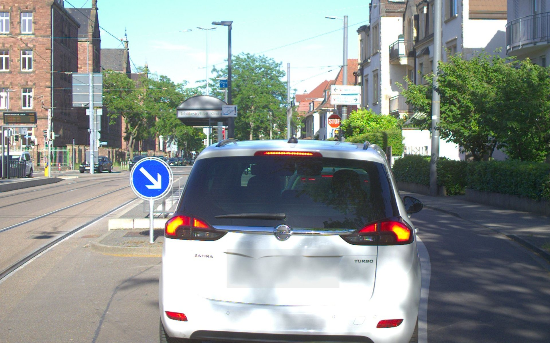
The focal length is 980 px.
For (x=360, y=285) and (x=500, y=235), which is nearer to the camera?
(x=360, y=285)

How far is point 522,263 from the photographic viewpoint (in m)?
14.6

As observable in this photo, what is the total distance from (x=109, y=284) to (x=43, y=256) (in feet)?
12.1

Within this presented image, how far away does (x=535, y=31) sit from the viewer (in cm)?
3857

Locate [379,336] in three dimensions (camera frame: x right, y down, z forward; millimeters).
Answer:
(669, 1059, 6183)

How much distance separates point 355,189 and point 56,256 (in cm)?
917

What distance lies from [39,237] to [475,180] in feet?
64.9

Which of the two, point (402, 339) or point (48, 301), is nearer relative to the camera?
point (402, 339)

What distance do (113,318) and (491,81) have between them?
2602 cm

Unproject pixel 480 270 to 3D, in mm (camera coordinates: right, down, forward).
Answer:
(2879, 1417, 13645)

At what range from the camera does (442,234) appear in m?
19.3

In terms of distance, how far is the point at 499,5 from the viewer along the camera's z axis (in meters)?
49.5

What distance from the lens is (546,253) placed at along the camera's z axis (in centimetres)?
1590

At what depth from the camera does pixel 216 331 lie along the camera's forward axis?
625 centimetres

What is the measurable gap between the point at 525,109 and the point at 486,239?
12.5 m

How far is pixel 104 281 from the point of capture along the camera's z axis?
11.8 metres

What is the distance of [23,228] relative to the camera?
2016 centimetres

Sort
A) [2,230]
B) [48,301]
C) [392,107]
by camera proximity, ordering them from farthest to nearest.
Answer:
[392,107] > [2,230] > [48,301]

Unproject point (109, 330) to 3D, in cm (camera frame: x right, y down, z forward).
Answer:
(-142, 141, 854)

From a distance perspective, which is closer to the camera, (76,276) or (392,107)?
(76,276)

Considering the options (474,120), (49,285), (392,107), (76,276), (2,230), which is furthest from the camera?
(392,107)

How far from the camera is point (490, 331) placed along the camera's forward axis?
8.88 m

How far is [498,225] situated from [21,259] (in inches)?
448
